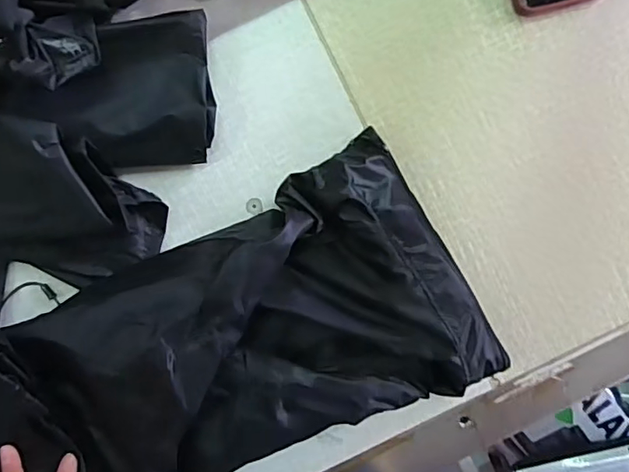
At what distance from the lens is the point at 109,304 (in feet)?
1.254

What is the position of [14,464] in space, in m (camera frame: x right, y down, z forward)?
(-0.255, 0.195, 0.408)

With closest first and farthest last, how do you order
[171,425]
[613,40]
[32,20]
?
[32,20] < [171,425] < [613,40]

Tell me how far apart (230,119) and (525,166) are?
0.257 metres

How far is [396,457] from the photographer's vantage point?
673 mm

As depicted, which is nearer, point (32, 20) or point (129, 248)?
point (32, 20)

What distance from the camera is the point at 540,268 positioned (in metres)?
0.505

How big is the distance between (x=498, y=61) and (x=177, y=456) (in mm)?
432

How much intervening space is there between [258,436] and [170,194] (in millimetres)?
220

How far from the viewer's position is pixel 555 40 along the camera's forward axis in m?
0.485

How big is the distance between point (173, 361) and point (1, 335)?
0.146 metres

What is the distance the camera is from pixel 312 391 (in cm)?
42.5

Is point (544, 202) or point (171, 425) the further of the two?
point (544, 202)

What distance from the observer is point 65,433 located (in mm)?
421

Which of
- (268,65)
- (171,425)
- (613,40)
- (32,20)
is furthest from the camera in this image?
(613,40)

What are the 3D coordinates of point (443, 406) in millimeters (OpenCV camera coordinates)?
(113, 155, 498)

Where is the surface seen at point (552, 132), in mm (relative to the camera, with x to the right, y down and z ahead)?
(197, -87, 492)

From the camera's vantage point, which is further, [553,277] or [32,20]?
[553,277]

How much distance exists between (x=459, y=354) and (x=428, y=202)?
0.130 meters

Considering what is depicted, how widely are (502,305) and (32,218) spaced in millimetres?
414

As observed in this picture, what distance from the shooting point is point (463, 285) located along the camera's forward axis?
1.443ft

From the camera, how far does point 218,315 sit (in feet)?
1.294

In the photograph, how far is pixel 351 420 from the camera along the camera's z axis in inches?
17.03
